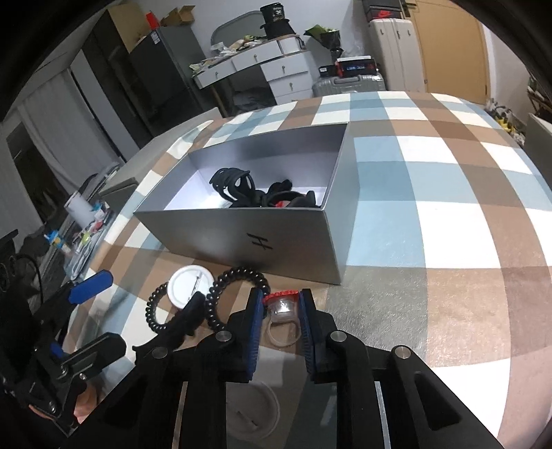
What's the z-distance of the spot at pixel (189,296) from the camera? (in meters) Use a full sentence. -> The depth of the spot at pixel (189,296) is 0.152 meters.
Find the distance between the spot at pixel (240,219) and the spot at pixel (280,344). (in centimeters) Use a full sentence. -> The Euclidean distance from the spot at pixel (240,219) to the spot at pixel (280,344) measures 7.7 centimeters.
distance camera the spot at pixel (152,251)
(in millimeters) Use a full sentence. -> Relative to the camera, the spot at pixel (152,251) sits at a depth of 231 millimeters.
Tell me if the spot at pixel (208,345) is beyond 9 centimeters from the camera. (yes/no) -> no
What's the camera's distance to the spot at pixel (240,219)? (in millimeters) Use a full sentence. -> The spot at pixel (240,219) lies at roughly 109 millimeters from the camera.
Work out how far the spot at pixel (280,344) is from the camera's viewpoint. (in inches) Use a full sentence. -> From where the picture was taken, the spot at pixel (280,344) is about 4.6 inches away.
